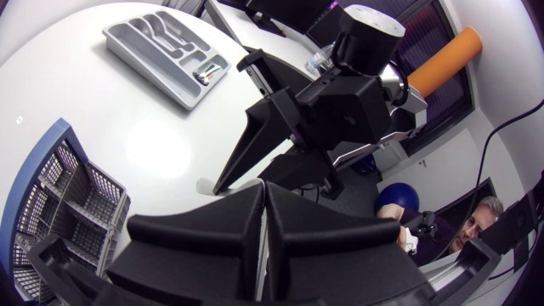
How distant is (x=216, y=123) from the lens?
493 millimetres

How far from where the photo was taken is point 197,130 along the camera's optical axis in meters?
0.444

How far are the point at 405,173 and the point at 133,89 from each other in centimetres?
357.0

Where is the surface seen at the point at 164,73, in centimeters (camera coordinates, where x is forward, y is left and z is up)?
(45.8, 27.3, 17.9)

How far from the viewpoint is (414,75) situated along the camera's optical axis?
163.2cm

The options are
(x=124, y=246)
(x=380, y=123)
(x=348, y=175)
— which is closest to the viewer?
(x=380, y=123)

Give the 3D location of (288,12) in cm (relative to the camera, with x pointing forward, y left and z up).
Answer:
(112.7, -17.2, 88.1)

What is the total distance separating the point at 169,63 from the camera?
1.453 ft

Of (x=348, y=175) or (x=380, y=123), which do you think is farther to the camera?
(x=348, y=175)

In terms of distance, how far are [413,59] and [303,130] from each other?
10.177 ft

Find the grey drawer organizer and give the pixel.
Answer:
[166, 48]

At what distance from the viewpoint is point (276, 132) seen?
5.54 inches

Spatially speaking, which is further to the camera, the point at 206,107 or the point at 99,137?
the point at 206,107

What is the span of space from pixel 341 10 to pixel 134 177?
169.0 centimetres

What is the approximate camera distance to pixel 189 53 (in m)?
0.495

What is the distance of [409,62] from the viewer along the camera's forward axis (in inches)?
82.32

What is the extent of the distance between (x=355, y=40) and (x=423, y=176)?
325.5 centimetres

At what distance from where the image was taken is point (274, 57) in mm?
1025
